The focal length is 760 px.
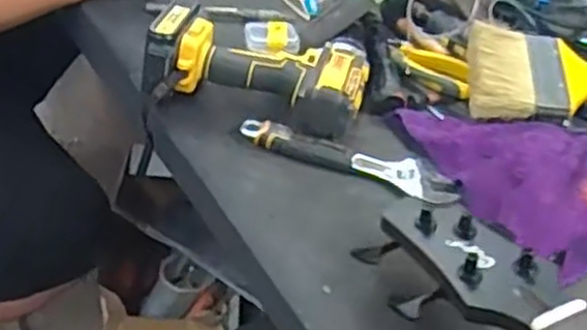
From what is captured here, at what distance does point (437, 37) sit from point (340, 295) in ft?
1.222

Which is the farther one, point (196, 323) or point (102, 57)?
point (196, 323)

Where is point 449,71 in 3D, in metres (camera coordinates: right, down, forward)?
(0.167, -0.100, 0.825)

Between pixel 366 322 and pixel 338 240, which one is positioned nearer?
pixel 366 322

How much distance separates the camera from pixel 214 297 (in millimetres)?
1311

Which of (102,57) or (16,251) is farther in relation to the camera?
(16,251)

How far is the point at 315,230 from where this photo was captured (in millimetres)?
633

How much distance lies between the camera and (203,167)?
674 mm

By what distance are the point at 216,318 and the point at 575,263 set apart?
2.335 ft

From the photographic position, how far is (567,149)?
2.256 feet

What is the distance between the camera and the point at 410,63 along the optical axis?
805mm

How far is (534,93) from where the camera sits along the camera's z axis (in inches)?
29.39

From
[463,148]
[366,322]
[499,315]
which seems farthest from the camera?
[463,148]

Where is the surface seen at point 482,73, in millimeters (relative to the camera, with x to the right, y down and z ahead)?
(182, -88, 743)

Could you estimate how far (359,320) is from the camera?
1.859ft

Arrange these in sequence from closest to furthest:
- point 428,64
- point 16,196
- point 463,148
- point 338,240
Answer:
point 338,240, point 463,148, point 428,64, point 16,196

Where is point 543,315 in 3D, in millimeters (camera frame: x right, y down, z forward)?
(156, 94, 488)

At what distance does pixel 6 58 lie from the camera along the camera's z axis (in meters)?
1.312

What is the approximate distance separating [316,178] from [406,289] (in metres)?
0.143

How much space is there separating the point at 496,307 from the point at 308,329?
0.140m

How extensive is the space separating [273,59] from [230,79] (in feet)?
0.151

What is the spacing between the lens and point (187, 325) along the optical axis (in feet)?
3.978

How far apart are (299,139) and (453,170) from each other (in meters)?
0.142
